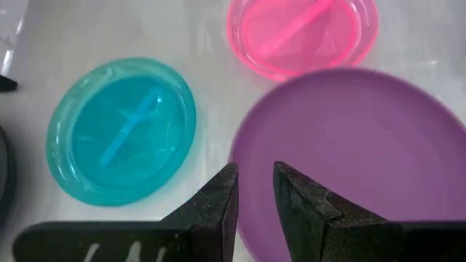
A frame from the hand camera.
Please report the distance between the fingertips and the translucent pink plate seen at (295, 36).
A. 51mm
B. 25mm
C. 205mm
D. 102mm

C. 205mm

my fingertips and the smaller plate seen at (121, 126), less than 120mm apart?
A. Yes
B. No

B. No

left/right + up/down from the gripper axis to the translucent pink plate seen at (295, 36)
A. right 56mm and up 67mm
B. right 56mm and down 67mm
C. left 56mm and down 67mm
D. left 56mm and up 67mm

A. right 56mm and up 67mm

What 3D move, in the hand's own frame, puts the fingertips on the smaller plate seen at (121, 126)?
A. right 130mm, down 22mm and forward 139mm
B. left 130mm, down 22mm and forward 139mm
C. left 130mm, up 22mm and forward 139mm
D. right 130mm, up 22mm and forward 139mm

B. left 130mm, down 22mm and forward 139mm

